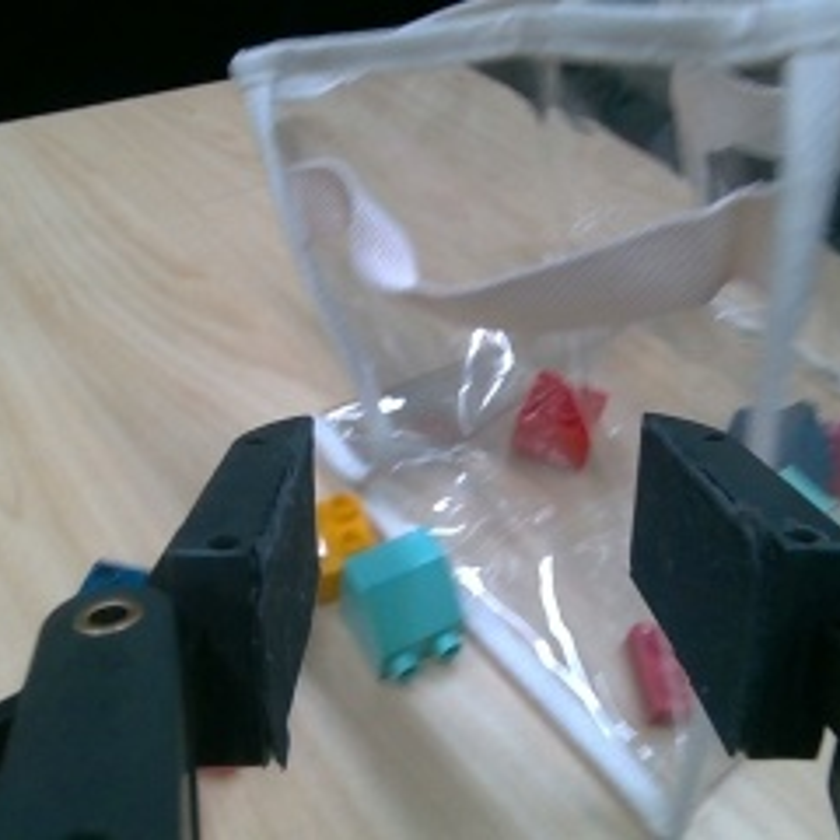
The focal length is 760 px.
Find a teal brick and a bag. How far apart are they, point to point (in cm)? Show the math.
Teal brick: pixel (397, 603), depth ≈ 23.9 cm
Bag: pixel (775, 222), depth ≈ 14.1 cm
Gap in the image plane ≈ 11.9 cm
Depth gap = 23.9 - 14.1 = 9.8 cm
Total distance = sqrt(gap in the image plane^2 + depth gap^2) = sqrt(11.9^2 + 9.8^2) = 15.4 cm
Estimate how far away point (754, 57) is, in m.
0.139
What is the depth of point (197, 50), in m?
1.161
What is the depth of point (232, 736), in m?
0.075
